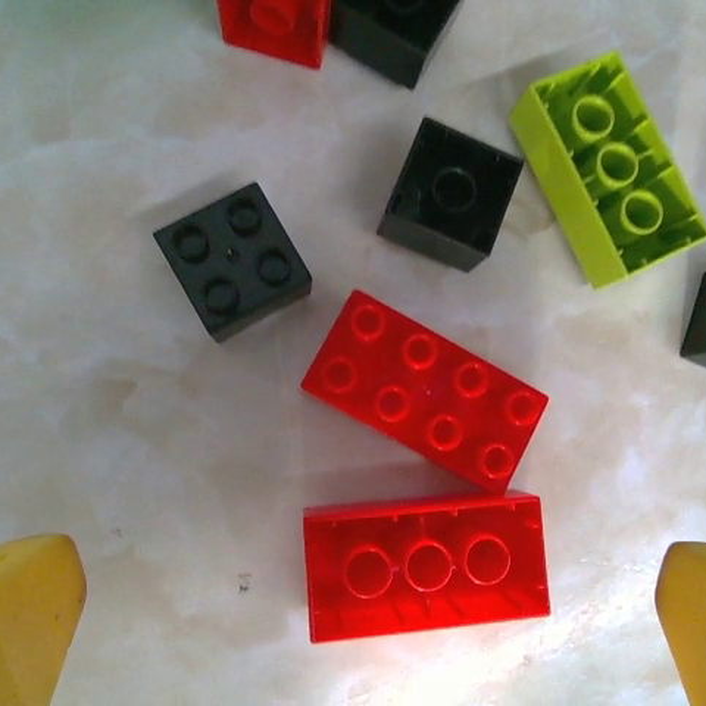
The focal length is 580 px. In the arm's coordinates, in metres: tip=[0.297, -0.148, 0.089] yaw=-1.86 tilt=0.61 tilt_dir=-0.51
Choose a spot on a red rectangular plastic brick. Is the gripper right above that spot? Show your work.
Red rectangular plastic brick: at (422, 565)
Spot straight below the gripper: (335, 519)
Offset right in the image: about 0.024 m
Offset up in the image: about -0.013 m
Image right, in the arm's axes = (cos(yaw), sin(yaw)) = (cos(-1.86), sin(-1.86)) = (-0.285, -0.958)
Image up, in the arm's axes = (-sin(yaw), cos(yaw)) = (0.958, -0.285)
Move = offset right * image right + offset up * image up = 0.024 * (-0.285, -0.958) + (-0.013) * (0.958, -0.285) = (-0.019, -0.019) m
Goal = tip + move = (0.297, -0.148) + (-0.019, -0.019) = (0.278, -0.167) m
Distance to move = sqrt((-0.019)^2 + (-0.019)^2) = 0.027 m
Lined up (within 0.02 m)? 0.027 >= 0.02, so no
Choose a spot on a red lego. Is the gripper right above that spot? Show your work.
Red lego: at (289, 30)
Spot straight below the gripper: (335, 519)
Offset right in the image: about -0.015 m
Offset up in the image: about 0.141 m
Image right, in the arm's axes = (cos(yaw), sin(yaw)) = (cos(-1.86), sin(-1.86)) = (-0.285, -0.958)
Image up, in the arm's axes = (-sin(yaw), cos(yaw)) = (0.958, -0.285)
Move = offset right * image right + offset up * image up = -0.015 * (-0.285, -0.958) + 0.141 * (0.958, -0.285) = (0.139, -0.026) m
Goal = tip + move = (0.297, -0.148) + (0.139, -0.026) = (0.436, -0.174) m
Distance to move = sqrt(0.139^2 + (-0.026)^2) = 0.141 m
Lined up (within 0.02 m)? 0.141 >= 0.02, so no
